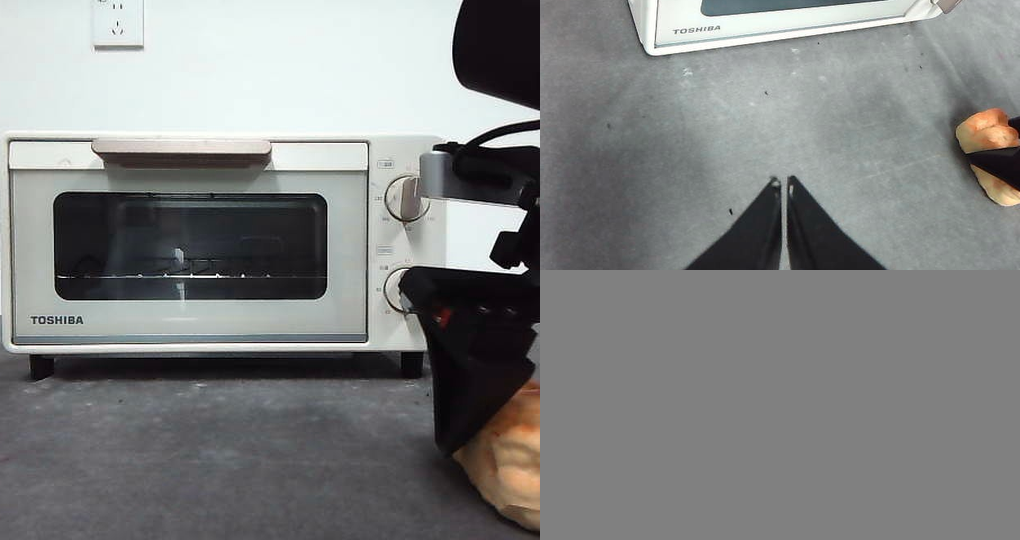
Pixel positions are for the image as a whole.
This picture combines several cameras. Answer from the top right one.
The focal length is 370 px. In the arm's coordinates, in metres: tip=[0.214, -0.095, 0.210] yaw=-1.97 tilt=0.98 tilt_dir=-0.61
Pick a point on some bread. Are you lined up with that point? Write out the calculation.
Bread: at (986, 135)
Spot straight below the gripper: (712, 267)
Error right in the picture ~ 0.274 m
Error up in the picture ~ 0.138 m
Picture right, in the arm's axes = (cos(yaw), sin(yaw)) = (cos(-1.97), sin(-1.97)) = (-0.389, -0.921)
Picture up, in the arm's axes = (-sin(yaw), cos(yaw)) = (0.921, -0.389)
Move = error right * picture right + error up * picture up = 0.274 * (-0.389, -0.921) + 0.138 * (0.921, -0.389) = (0.021, -0.306) m
Goal = tip + move = (0.214, -0.095) + (0.021, -0.306) = (0.235, -0.401) m
Length of the move = sqrt(0.021**2 + (-0.306)**2) = 0.307 m
Lined up (within 0.02 m)? 0.307 >= 0.02, so no
